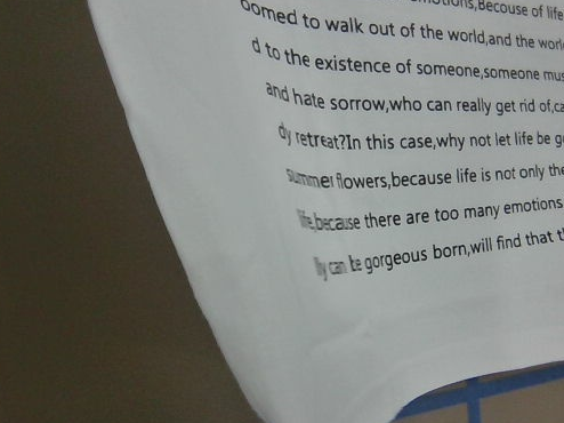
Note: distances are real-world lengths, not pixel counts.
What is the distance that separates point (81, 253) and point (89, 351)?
0.144ft

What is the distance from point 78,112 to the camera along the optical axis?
0.786 feet

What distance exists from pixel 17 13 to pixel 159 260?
0.411 feet

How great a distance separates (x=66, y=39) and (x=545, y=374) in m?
0.335

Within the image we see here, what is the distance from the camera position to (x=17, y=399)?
222 millimetres

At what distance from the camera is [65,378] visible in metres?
0.230

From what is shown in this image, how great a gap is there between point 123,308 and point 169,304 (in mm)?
21

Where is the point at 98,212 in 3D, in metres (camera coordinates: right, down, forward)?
(-0.083, 0.000, 0.240)

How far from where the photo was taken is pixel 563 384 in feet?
1.133

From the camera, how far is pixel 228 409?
25.8 centimetres

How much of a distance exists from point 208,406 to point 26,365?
0.084 metres

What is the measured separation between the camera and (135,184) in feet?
0.810

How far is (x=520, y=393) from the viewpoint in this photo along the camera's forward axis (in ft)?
1.083

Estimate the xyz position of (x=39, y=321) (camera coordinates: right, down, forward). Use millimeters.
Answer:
(-105, 48, 227)

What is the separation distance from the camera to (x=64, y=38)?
0.239 metres

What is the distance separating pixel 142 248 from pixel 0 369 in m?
0.077

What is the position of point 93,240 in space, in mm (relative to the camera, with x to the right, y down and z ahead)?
(-85, 13, 238)

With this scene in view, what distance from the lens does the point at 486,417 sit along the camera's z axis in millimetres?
320
